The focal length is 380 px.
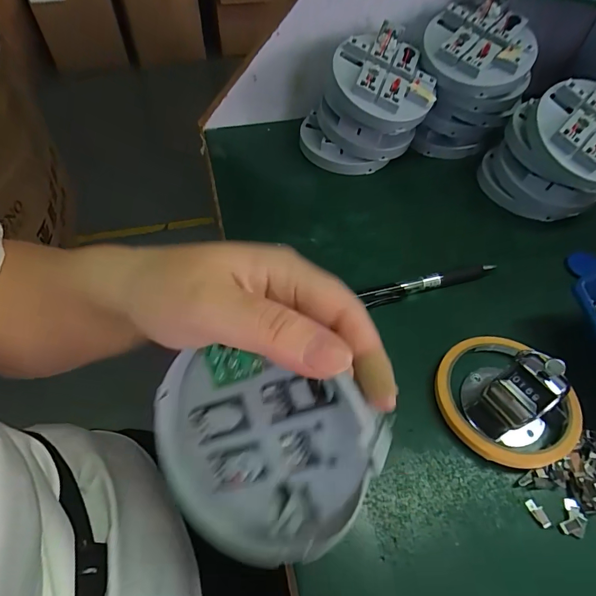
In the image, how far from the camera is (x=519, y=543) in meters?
0.22

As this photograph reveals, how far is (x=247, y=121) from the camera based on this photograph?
0.44 metres

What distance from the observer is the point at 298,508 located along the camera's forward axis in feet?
0.56

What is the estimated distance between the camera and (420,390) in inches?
10.65

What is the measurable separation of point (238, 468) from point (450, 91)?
37.6 centimetres

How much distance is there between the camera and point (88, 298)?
0.636 feet

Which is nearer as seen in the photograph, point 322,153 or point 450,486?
point 450,486

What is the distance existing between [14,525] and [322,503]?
0.13 metres

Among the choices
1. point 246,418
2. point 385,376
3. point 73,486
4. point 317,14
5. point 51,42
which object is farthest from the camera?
point 51,42

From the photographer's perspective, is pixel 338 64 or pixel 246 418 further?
pixel 338 64

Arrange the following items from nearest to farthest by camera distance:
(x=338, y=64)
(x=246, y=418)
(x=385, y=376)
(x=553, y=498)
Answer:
(x=385, y=376), (x=246, y=418), (x=553, y=498), (x=338, y=64)

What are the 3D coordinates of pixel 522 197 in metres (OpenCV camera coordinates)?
(0.214, -0.096, 0.366)

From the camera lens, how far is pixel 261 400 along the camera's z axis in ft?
0.59

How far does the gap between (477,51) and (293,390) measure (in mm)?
363

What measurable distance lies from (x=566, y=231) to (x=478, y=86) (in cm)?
15.9

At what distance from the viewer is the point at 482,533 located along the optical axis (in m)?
0.22

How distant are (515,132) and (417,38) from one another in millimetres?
137

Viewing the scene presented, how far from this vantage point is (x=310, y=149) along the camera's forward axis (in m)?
0.39

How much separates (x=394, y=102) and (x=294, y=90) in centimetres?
12.1

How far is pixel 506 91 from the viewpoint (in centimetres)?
36.6

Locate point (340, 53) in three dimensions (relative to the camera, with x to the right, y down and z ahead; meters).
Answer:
(0.039, -0.227, 0.357)

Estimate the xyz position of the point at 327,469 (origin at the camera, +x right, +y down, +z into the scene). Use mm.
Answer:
(13, 77, 172)
